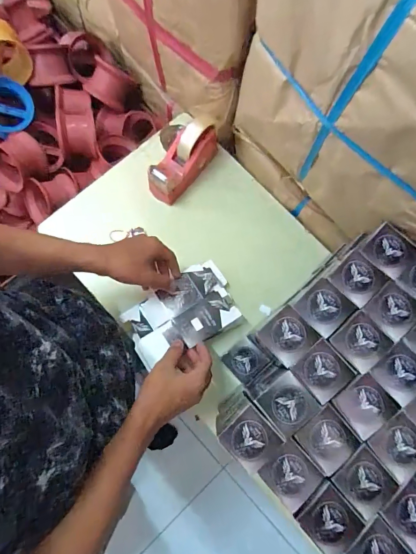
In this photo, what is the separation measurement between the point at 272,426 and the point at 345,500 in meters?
0.114

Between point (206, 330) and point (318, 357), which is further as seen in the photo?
point (206, 330)

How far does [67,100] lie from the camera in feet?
2.678

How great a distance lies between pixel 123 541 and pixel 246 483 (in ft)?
1.538

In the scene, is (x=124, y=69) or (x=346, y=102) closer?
(x=346, y=102)

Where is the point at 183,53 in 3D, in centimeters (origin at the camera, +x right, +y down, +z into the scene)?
(-4.2, -38.3, 58.0)

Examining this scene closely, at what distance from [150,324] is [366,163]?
1.331ft

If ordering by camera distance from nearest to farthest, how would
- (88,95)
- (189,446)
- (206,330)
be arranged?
(206,330)
(88,95)
(189,446)

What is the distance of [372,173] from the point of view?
1.378 ft

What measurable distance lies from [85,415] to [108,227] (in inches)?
16.89

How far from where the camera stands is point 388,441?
407 millimetres

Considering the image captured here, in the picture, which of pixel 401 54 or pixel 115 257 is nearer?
pixel 401 54

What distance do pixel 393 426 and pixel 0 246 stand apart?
1.694 feet

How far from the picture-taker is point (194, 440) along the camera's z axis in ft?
4.143

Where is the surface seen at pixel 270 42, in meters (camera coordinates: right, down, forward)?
(0.082, -0.307, 0.443)

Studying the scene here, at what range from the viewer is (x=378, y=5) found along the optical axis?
30.1 cm

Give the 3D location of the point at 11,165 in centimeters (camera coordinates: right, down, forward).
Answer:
(-43.9, -25.0, 76.0)

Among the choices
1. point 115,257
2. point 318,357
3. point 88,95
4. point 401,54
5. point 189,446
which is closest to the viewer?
point 401,54

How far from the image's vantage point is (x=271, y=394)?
0.415 meters

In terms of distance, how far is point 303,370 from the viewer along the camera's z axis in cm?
42.1

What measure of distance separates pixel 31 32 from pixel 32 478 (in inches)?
39.17

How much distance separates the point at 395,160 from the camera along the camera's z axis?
38.3 cm

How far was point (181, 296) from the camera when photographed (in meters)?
0.592
